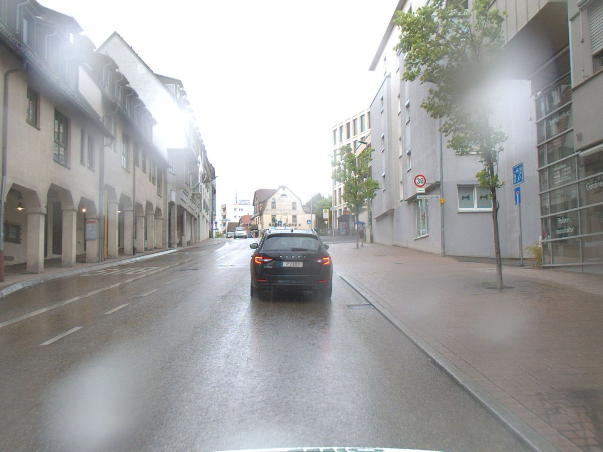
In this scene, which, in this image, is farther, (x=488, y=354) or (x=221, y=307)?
(x=221, y=307)

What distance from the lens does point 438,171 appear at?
97.7ft

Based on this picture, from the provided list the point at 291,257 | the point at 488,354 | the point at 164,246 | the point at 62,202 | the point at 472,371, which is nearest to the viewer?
the point at 472,371

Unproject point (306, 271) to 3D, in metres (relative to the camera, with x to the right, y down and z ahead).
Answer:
(0.11, 0.86, 12.14)

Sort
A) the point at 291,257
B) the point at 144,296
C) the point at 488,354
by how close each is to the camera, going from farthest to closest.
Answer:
the point at 144,296
the point at 291,257
the point at 488,354

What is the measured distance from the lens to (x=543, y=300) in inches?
450

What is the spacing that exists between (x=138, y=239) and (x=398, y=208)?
17.2m

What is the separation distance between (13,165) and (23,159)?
33.3 inches

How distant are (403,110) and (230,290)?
25.2m

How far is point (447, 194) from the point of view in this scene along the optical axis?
97.5ft

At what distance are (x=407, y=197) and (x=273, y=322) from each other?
91.2 feet

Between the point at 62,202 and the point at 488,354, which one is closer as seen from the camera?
the point at 488,354

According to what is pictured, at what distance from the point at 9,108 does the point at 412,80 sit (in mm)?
12188

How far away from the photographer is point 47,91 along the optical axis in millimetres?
21982

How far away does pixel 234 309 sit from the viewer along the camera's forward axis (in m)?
11.3

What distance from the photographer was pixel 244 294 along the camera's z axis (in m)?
13.8

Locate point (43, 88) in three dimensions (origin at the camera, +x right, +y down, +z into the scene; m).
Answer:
(-9.13, -4.62, 21.51)

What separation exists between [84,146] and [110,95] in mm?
4793

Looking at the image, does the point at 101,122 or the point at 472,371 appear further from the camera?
the point at 101,122

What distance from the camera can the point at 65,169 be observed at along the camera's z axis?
2394cm

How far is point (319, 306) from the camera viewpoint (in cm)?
1207

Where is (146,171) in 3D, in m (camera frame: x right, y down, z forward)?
(-10.24, -3.46, 40.26)

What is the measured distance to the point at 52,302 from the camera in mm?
13768
